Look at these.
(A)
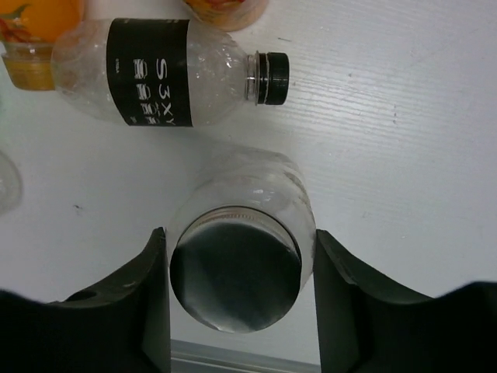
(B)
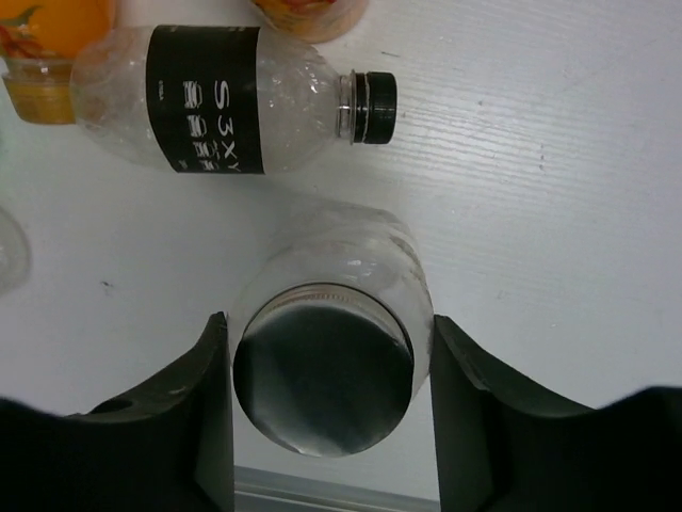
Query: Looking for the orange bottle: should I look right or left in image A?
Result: Left.
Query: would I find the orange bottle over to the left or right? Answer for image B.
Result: Left.
